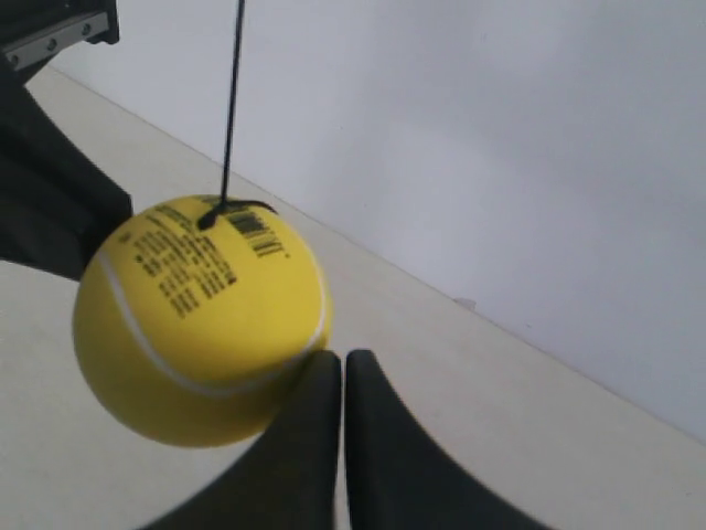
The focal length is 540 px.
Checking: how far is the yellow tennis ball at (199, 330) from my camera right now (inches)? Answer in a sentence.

From where the picture was taken, the yellow tennis ball at (199, 330) is about 3.9 inches away.

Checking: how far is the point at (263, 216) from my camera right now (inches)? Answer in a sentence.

From where the picture was taken, the point at (263, 216) is about 4.7 inches away.

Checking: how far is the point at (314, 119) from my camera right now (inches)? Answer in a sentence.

From where the picture was taken, the point at (314, 119) is about 21.9 inches away.

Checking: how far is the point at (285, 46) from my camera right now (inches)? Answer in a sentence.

From where the picture was taken, the point at (285, 46) is about 21.5 inches away.

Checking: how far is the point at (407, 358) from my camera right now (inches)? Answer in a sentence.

From where the picture was taken, the point at (407, 358) is about 17.4 inches away.

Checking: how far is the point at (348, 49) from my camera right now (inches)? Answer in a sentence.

From where the picture was taken, the point at (348, 49) is about 19.8 inches away.

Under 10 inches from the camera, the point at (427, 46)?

no

